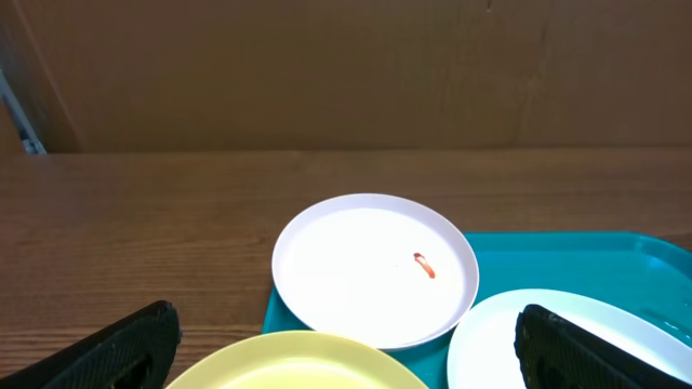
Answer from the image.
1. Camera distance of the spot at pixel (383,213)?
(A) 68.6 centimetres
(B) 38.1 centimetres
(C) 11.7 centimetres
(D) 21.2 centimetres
B
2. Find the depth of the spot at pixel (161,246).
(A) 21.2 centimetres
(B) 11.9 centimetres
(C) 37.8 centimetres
C
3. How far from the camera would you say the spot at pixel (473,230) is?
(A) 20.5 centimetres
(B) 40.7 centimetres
B
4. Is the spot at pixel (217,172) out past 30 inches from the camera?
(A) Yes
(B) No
B
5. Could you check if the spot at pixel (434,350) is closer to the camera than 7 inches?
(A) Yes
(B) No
B
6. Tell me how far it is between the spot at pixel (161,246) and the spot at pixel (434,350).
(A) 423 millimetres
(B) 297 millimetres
B
